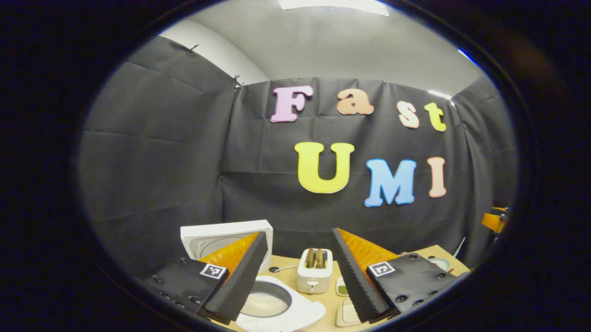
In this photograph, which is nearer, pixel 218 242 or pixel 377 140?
pixel 218 242

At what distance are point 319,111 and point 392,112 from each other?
0.53 m

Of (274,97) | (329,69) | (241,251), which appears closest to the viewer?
(241,251)

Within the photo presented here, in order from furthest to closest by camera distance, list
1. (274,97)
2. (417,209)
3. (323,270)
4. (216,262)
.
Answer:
(274,97) → (417,209) → (323,270) → (216,262)

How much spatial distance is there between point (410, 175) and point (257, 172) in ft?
3.31

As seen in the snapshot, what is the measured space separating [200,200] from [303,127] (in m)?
0.85

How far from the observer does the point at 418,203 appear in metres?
0.72

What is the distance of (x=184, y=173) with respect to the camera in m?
0.68

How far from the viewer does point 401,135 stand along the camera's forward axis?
78.4 cm

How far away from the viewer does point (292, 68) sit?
1.83 meters

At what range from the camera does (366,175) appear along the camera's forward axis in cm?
81.1

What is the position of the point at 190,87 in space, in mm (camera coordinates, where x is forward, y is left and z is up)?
(635, 691, 603)

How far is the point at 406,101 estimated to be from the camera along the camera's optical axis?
2.570 ft

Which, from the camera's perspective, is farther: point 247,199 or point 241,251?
point 247,199

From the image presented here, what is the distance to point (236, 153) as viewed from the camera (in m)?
0.94

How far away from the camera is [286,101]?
3.133 ft

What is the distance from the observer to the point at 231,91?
3.254ft

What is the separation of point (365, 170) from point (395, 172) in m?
0.21

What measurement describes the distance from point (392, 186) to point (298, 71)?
7.562 ft

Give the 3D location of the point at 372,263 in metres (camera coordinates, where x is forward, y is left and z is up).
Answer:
(0.070, -0.052, -0.074)

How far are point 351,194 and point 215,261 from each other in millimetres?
842

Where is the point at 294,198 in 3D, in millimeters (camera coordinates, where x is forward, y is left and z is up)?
(865, 9, -207)

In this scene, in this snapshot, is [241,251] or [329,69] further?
[329,69]
